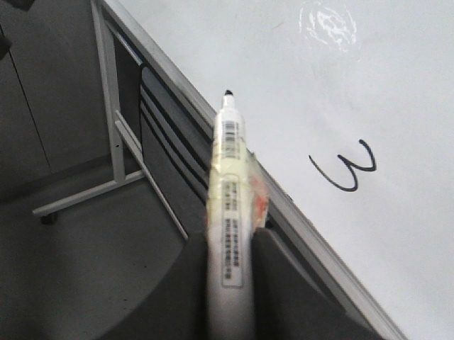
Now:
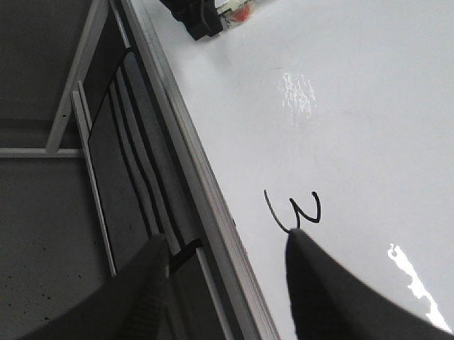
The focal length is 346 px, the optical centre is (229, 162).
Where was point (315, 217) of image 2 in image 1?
[370, 165]
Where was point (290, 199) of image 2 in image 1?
[338, 156]
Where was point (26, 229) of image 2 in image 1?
[125, 255]
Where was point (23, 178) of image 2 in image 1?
[107, 211]
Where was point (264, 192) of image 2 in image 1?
[310, 157]
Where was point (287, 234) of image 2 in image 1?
[347, 192]
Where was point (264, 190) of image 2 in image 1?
[309, 155]
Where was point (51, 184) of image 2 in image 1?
[131, 208]
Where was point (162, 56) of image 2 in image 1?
[169, 60]
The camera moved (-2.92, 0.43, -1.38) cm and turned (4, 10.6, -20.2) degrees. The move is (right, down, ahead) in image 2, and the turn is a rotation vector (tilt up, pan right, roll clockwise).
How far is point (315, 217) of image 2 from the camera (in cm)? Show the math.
In image 1: (370, 165)
Lens distortion: small
With the camera's turn undone = (370, 165) rotated by (-4, -10.6, 20.2) degrees = (289, 223)
Shift in x = 289 − 315 = -26 px
Pixels from centre = 289 − 229 = 60 px
Depth = (focal length × move right − pixels from centre × move ahead) ÷ shift = (346 × (-2.92) − 60 × (-1.38)) ÷ (-26) = (-1010.32 − (-82.8)) ÷ (-26) = -927.52 ÷ (-26) = 35.7 cm
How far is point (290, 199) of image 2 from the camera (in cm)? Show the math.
In image 1: (338, 156)
Lens distortion: small
With the camera's turn undone = (338, 156) rotated by (-4, -10.6, 20.2) degrees = (264, 205)
Shift in x = 264 − 290 = -26 px
Pixels from centre = 264 − 229 = 35 px
Depth = (focal length × move right − pixels from centre × move ahead) ÷ shift = (346 × (-2.92) − 35 × (-1.38)) ÷ (-26) = (-1010.32 − (-48.3)) ÷ (-26) = -962.02 ÷ (-26) = 37.0 cm
